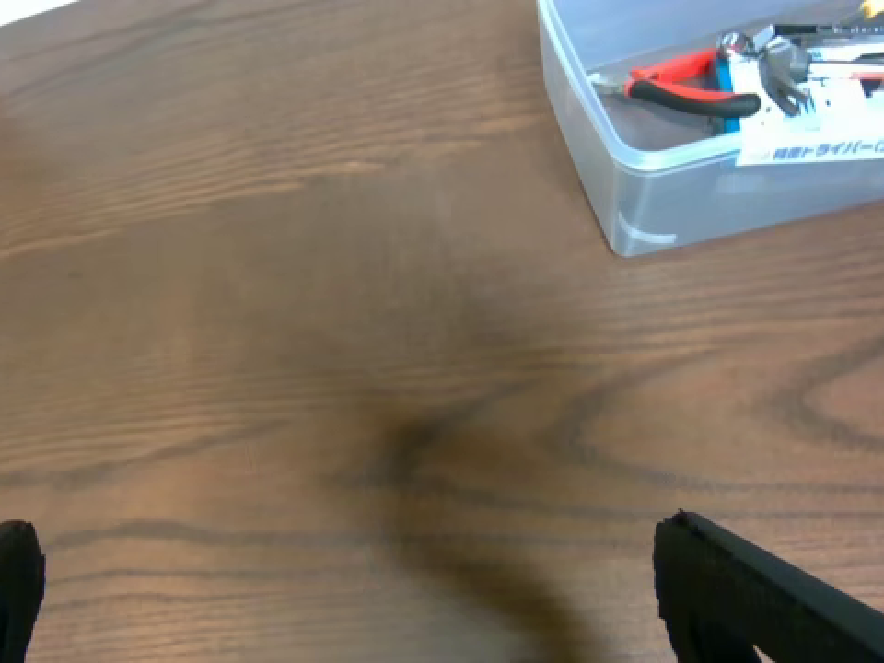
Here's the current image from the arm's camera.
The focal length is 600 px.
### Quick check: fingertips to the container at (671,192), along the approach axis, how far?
About 218 millimeters

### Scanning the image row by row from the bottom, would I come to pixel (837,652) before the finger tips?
Yes

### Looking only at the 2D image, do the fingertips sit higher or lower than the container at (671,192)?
Lower

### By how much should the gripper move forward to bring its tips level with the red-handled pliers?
About 334 millimeters

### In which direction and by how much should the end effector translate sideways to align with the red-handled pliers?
180 millimeters to the right

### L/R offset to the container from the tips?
147 millimeters to the right

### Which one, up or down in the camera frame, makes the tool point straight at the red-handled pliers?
Up

